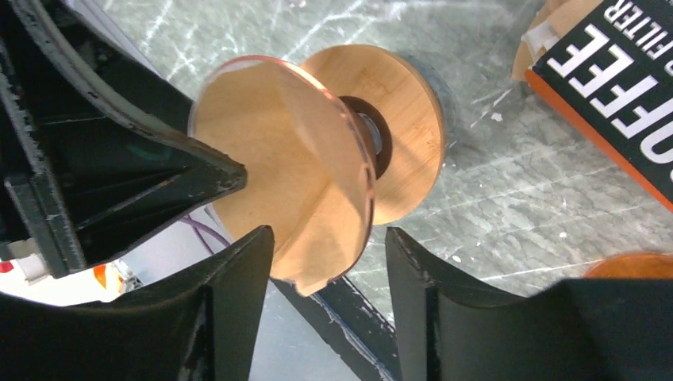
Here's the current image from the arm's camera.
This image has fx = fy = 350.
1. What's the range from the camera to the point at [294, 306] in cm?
49.9
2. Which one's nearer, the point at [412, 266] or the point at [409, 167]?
point at [412, 266]
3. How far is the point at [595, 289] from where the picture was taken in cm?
3.4
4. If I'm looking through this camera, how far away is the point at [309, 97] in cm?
13.9
